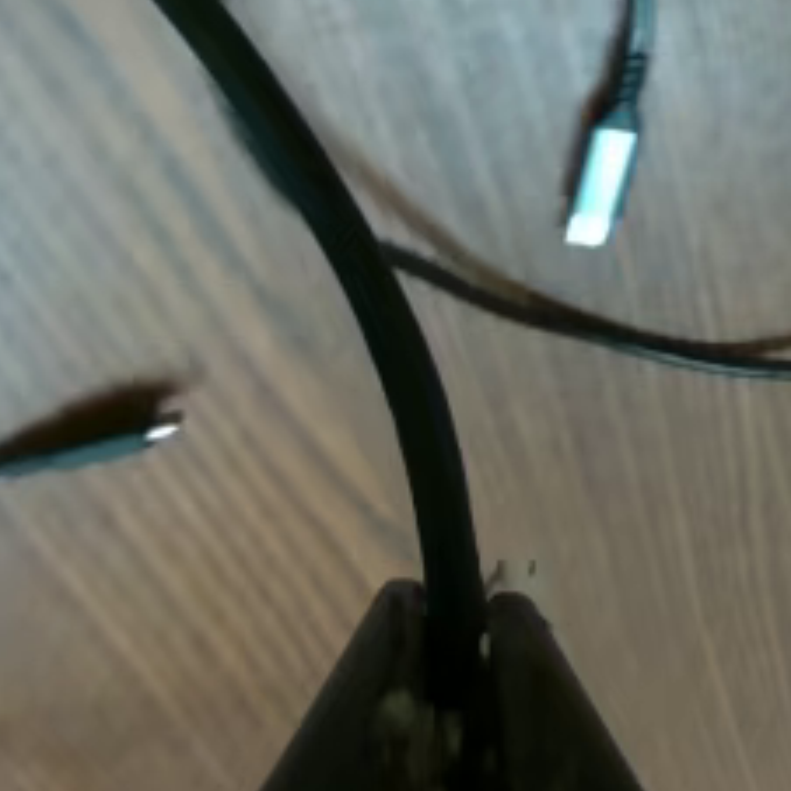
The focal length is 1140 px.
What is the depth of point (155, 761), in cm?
31.3
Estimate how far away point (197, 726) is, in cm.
30.8
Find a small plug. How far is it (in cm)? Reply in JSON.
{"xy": [614, 145], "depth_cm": 23.4}
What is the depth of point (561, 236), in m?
0.247
